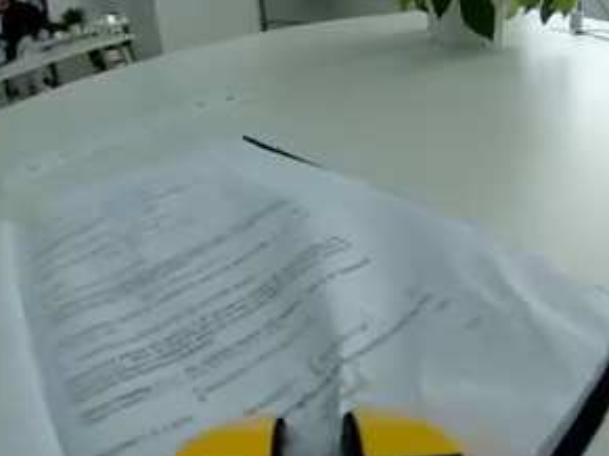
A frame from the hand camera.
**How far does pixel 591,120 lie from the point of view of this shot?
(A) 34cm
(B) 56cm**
(A) 34cm

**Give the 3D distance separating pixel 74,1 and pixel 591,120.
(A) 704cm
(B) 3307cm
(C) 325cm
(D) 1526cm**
(A) 704cm

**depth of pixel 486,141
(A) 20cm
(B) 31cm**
(B) 31cm

